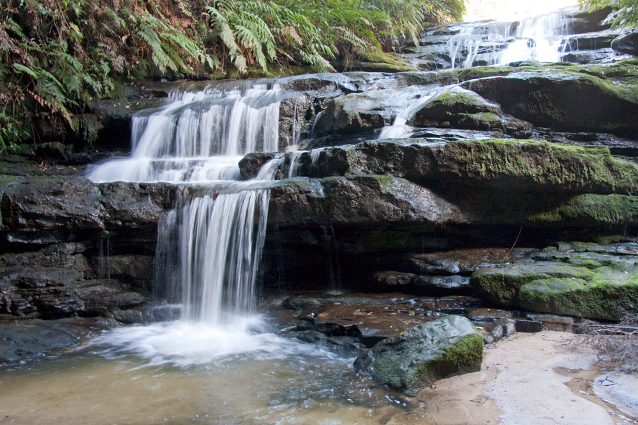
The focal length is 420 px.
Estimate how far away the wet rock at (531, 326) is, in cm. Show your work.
Endpoints: (514, 325), (544, 326)
Physical size ≈ 31.4 cm
Apparent size = √((544 − 514)² + (326 − 325)²) = 30 px
Distance from the camera = focal length × physical size ÷ apparent size = 420 × 31.4 ÷ 30 = 439.6 cm
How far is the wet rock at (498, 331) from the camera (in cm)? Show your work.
Endpoints: (481, 333), (515, 326)
Physical size ≈ 35.3 cm
Apparent size = √((515 − 481)² + (333 − 326)²) = 35 px
Distance from the camera = focal length × physical size ÷ apparent size = 420 × 35.3 ÷ 35 = 423.6 cm
